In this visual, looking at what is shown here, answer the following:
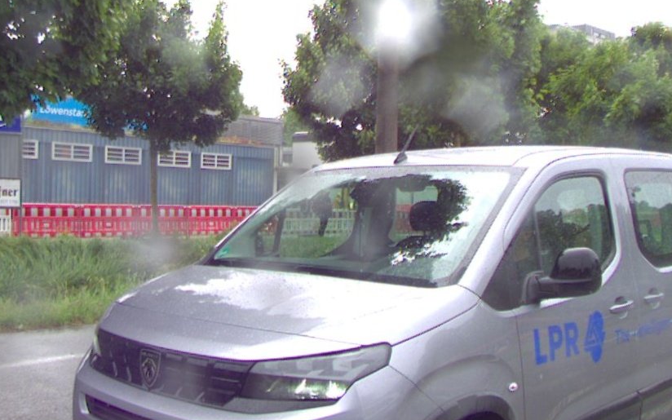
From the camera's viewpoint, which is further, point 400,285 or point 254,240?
point 254,240

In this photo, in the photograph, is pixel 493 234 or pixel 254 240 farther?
pixel 254 240

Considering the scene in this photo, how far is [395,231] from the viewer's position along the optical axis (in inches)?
212

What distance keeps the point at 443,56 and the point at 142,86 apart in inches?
281

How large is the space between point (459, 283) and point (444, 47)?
1242 centimetres

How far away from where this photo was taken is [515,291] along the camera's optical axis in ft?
11.3

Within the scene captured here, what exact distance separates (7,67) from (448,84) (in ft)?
28.9

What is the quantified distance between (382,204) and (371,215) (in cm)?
10

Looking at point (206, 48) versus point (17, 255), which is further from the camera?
point (206, 48)

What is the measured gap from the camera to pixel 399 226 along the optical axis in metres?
5.38

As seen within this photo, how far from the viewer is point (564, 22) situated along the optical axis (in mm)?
36390

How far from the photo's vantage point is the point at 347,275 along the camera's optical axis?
3.43 m

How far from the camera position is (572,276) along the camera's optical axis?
11.9 ft

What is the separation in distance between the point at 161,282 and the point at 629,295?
227 cm

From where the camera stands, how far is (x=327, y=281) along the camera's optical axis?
3380mm

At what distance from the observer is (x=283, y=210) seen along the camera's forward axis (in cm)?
455

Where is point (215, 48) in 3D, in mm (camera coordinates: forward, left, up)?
(19038, 2850, 3681)

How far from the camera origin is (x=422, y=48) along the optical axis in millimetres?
15321

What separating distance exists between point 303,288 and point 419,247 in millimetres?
2032

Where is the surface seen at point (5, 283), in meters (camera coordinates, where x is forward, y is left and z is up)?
(14.28, 6.13, -1.32)

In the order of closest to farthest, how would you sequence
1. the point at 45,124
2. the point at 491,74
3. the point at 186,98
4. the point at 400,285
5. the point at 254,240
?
the point at 400,285, the point at 254,240, the point at 491,74, the point at 186,98, the point at 45,124

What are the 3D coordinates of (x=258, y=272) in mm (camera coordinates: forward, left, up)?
(3712, 360, -275)

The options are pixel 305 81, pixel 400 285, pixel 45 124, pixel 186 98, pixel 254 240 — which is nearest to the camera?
pixel 400 285
